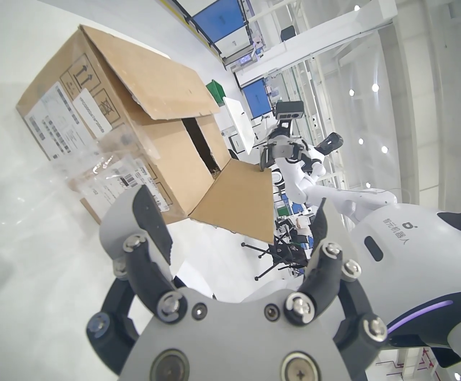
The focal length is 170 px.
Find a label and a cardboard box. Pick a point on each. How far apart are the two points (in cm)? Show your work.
Label: pixel (85, 105), depth ≈ 18.3 cm
Cardboard box: pixel (109, 98), depth ≈ 17.7 cm
Offset in the image plane ≈ 3.4 cm
Depth offset = 18.3 − 17.7 = 0.6 cm
Straight-line distance = √(offset in the image plane² + depth offset²) = √(3.4² + 0.6²) = 3.5 cm
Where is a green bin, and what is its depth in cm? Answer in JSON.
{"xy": [216, 90], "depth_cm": 188.4}
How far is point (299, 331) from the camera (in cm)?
5.2
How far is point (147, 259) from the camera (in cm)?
7.5
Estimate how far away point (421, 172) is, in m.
3.893
